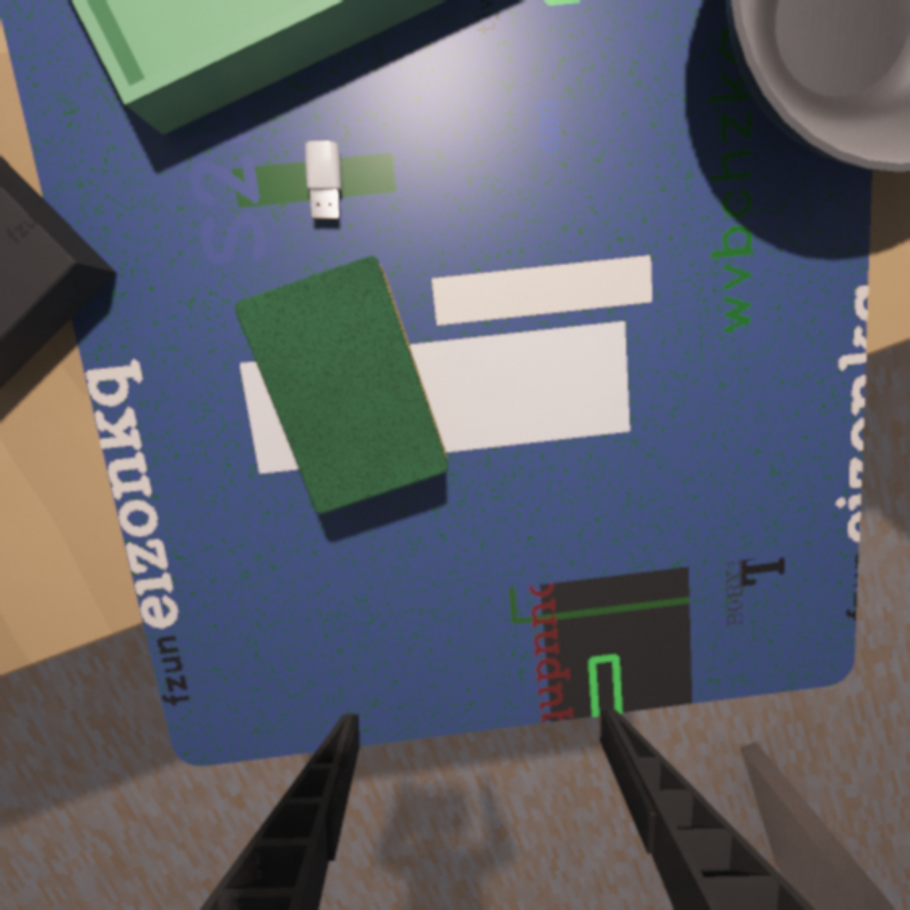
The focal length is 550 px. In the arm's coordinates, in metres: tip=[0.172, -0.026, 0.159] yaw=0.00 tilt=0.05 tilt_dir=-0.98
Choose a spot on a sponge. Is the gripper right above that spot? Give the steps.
Sponge: pixel (343, 384)
Spot straight below the gripper: (456, 557)
Error right in the picture ≈ -0.050 m
Error up in the picture ≈ 0.092 m
Picture right, in the arm's axes = (cos(yaw), sin(yaw)) = (cos(0.00), sin(0.00)) = (1.000, 0.000)
Picture up, in the arm's axes = (-sin(yaw), cos(yaw)) = (0.000, 1.000)
Move = error right × picture right + error up × picture up = -0.050 × (1.000, 0.000) + 0.092 × (0.000, 1.000) = (-0.050, 0.092) m
New position = tip + move = (0.172, -0.026) + (-0.050, 0.092) = (0.122, 0.066) m
Distance to move = √((-0.050)² + 0.092²) = 0.105 m
Lined up (within 0.02 m)? 0.105 ≥ 0.02, so no
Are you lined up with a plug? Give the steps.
Plug: pixel (324, 179)
Spot straight below the gripper: (456, 557)
Error right in the picture ≈ -0.059 m
Error up in the picture ≈ 0.179 m
Picture right, in the arm's axes = (cos(yaw), sin(yaw)) = (cos(0.00), sin(0.00)) = (1.000, 0.000)
Picture up, in the arm's axes = (-sin(yaw), cos(yaw)) = (0.000, 1.000)
Move = error right × picture right + error up × picture up = -0.059 × (1.000, 0.000) + 0.179 × (0.000, 1.000) = (-0.059, 0.179) m
New position = tip + move = (0.172, -0.026) + (-0.059, 0.179) = (0.113, 0.153) m
Distance to move = √((-0.059)² + 0.179²) = 0.188 m
Lined up (within 0.02 m)? 0.188 ≥ 0.02, so no
